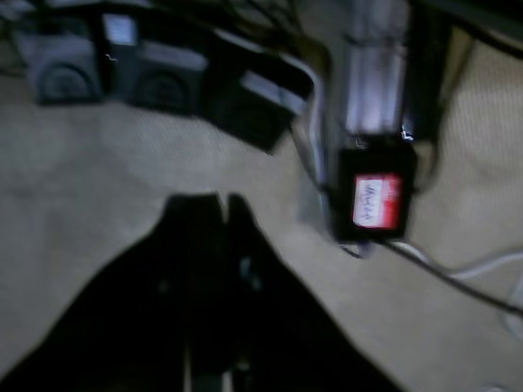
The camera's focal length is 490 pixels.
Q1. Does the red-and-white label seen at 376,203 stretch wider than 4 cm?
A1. yes

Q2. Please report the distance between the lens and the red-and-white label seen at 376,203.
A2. 25.8 in from the camera.

